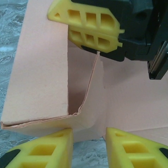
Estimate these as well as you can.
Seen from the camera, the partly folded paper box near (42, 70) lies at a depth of 87 mm.
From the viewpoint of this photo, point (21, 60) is 93 mm away.
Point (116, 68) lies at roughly 208 mm from the camera.
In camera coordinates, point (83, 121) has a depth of 86 mm.
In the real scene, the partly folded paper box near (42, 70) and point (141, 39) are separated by 67 mm, point to point.
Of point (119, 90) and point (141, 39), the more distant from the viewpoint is point (119, 90).
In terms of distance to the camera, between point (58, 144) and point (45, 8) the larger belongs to point (45, 8).
